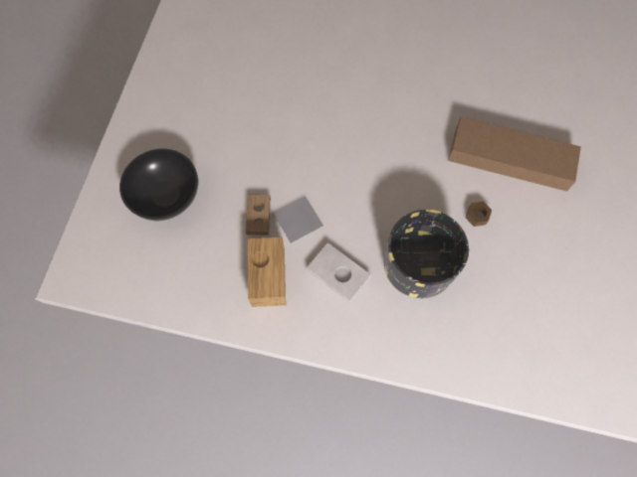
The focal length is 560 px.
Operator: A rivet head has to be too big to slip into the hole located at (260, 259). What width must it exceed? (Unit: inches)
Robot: 1.2in.
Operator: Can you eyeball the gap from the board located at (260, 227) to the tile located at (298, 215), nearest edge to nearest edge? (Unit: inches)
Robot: 0.2in.
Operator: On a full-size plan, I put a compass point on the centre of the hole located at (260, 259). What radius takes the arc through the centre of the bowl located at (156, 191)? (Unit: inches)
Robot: 9.4in.
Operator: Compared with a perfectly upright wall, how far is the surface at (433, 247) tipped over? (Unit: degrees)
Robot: 90 degrees.
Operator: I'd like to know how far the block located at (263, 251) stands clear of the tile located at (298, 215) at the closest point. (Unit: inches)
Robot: 0.5in.
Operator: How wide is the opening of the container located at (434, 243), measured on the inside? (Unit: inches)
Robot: 4.8in.
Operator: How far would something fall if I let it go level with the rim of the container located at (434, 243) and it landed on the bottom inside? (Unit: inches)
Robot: 3.3in.
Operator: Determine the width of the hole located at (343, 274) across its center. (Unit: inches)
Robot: 1.2in.
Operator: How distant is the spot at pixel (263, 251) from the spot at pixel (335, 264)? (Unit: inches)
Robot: 5.1in.
